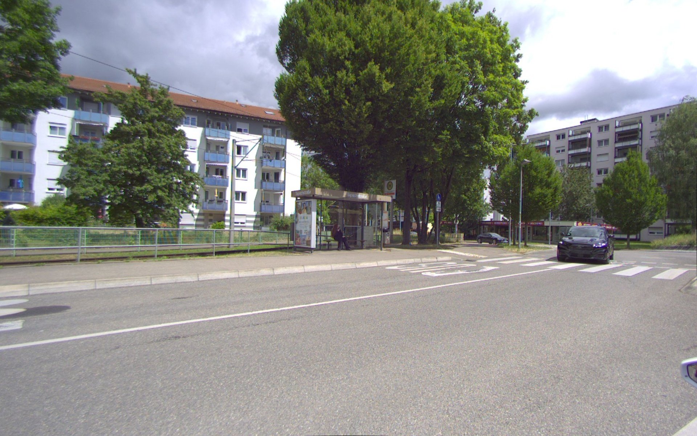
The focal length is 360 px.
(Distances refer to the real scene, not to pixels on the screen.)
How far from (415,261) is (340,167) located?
252 inches

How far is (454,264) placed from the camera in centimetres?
1246

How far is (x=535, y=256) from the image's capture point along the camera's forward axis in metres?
16.4

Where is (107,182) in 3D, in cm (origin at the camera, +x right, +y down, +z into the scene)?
(-1381, -205, 2029)

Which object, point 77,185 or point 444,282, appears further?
point 77,185

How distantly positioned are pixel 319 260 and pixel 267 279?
2.97 metres

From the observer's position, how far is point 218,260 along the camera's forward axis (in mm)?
10230

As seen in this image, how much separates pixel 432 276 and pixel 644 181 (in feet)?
139

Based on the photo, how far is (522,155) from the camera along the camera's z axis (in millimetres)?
24559

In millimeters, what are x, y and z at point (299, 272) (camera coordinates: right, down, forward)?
(-1412, 1365, 9786)

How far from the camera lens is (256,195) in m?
44.3

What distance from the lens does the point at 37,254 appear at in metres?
15.2

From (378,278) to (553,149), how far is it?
277 ft

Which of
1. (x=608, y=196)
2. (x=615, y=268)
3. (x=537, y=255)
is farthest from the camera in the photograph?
(x=608, y=196)

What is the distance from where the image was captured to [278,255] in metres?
12.1

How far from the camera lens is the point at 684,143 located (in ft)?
143

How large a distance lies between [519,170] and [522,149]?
156cm

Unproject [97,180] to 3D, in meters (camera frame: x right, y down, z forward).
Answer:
(-14.26, -2.15, 20.12)

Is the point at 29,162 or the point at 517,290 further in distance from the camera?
the point at 29,162

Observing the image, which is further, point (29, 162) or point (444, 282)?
point (29, 162)

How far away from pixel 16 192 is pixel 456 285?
42493 millimetres

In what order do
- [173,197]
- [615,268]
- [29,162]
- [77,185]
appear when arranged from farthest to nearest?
[29,162], [173,197], [77,185], [615,268]

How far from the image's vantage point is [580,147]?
7263cm
